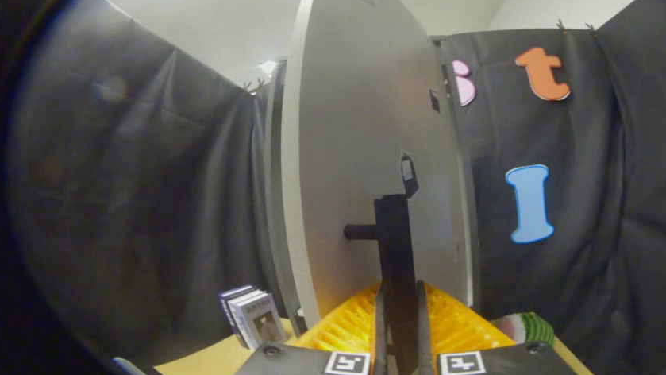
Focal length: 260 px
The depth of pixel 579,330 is 20.1in.
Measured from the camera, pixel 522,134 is 26.5in away.
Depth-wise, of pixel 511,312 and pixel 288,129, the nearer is pixel 288,129.
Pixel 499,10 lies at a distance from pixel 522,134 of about 77.8in.
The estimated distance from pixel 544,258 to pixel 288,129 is 35.9in.
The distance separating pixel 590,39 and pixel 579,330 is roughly 55.4in.
